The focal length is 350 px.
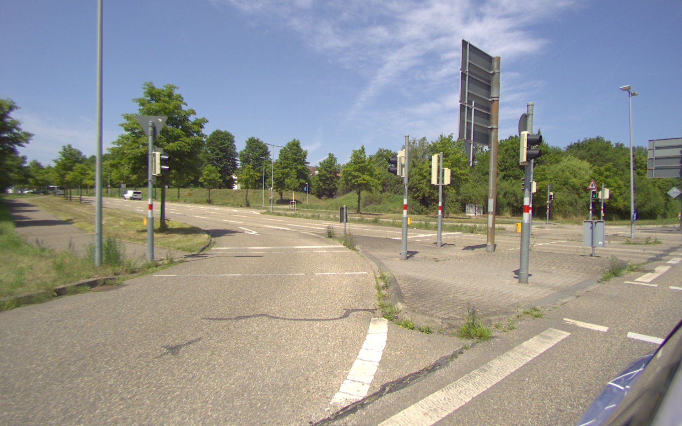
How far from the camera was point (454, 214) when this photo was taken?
45046 millimetres

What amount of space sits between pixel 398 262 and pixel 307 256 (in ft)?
9.40

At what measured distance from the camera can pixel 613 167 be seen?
147 feet

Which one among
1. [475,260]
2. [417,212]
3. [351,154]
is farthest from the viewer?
[417,212]

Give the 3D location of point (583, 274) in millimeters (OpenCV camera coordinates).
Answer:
(5553, 1425, 7931)

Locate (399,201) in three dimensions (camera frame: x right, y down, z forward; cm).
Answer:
(913, -112, 5124)

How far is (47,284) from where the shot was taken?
5.87 meters

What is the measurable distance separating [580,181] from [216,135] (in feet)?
221

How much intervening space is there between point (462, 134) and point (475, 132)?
0.79m

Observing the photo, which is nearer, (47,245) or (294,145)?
(47,245)

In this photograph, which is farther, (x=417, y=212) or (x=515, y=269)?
(x=417, y=212)

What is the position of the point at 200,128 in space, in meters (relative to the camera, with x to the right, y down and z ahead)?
(-6.60, -3.76, 17.16)

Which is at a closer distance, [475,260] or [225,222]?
[475,260]

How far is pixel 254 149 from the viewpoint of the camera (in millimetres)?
74458

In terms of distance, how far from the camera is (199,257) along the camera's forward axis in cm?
1069

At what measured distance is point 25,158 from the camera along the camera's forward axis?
7822cm

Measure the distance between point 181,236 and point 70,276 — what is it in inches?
364

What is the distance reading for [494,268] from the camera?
8.60 meters

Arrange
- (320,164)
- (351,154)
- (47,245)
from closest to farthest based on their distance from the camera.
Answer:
(47,245) < (351,154) < (320,164)

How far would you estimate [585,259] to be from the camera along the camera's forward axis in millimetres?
9791

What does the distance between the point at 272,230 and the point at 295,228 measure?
5.69ft

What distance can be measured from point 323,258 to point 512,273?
16.4 feet

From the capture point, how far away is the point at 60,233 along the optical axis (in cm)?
1692
